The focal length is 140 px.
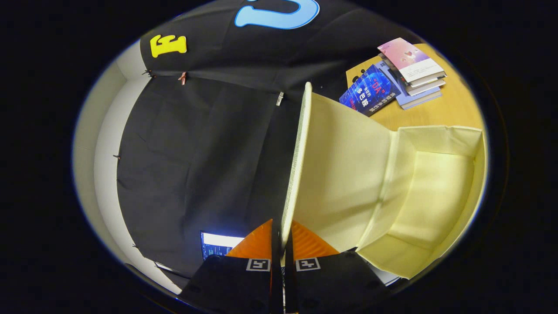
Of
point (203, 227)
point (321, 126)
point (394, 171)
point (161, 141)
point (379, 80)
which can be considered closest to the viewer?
point (321, 126)

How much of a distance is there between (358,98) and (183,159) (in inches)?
36.99

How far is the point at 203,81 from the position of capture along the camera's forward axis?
0.693 meters

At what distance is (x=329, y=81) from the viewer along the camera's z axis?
27.75 inches

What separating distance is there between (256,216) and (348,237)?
2.423 feet

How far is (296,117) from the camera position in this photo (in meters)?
0.889

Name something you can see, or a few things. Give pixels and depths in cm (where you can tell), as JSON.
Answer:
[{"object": "blue book", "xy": [369, 90], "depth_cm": 36.0}, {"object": "lit screen", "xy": [218, 246], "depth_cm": 58.8}, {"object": "wooden table", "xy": [453, 109]}, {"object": "storage box lid", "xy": [301, 148]}, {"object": "open storage box", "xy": [436, 192]}]

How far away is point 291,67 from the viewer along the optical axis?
2.111 feet

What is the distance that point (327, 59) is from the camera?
0.516 metres

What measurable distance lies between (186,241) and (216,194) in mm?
503

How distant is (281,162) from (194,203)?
2.035ft

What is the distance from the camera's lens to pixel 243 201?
81.7cm

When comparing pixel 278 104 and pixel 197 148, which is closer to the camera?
pixel 197 148

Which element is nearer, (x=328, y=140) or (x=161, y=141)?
(x=328, y=140)

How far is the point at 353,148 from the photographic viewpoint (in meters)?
0.162

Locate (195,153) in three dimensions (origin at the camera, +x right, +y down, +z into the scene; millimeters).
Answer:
(-500, -62, 722)

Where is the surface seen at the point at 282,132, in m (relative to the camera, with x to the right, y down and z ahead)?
(0.003, -0.215, 0.868)

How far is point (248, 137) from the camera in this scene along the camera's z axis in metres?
0.817
